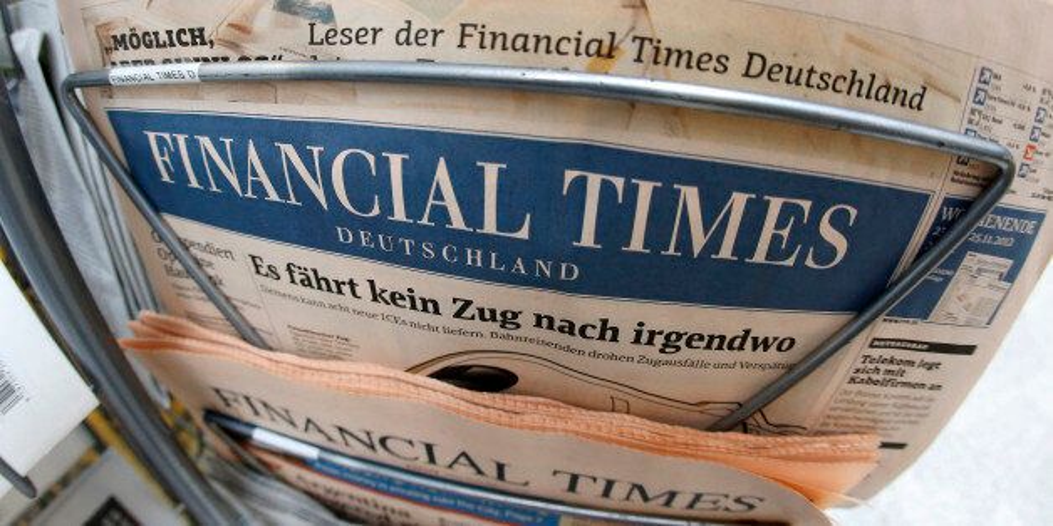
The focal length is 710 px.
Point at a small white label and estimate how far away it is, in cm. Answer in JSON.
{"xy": [155, 74], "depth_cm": 29.6}
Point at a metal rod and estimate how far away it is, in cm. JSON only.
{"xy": [639, 94], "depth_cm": 25.3}
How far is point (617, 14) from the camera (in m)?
0.26
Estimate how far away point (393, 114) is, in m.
0.28
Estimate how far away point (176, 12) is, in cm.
29.2
